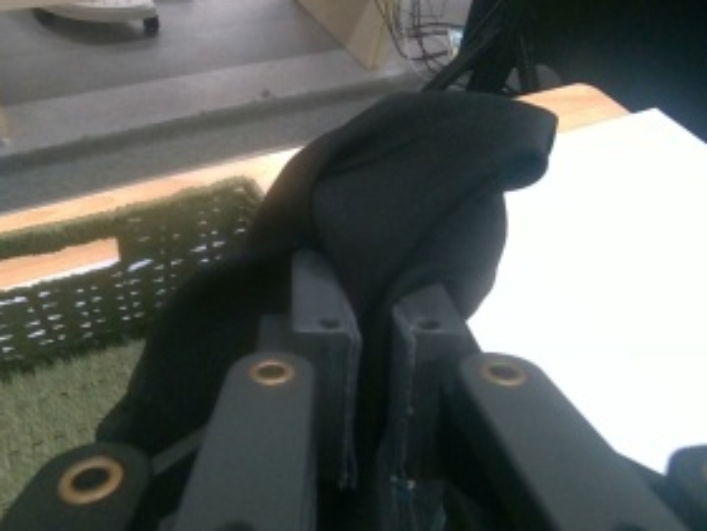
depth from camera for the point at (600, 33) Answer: 145.1 cm
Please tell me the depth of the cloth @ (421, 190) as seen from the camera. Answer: 9.6 cm
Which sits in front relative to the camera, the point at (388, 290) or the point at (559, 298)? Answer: the point at (388, 290)
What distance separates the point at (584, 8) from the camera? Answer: 146.1 cm
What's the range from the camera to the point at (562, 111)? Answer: 72.7 cm
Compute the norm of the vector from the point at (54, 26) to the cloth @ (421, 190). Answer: 204.5 cm
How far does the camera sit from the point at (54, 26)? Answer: 169.7 cm
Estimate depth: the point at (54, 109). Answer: 143.3 cm
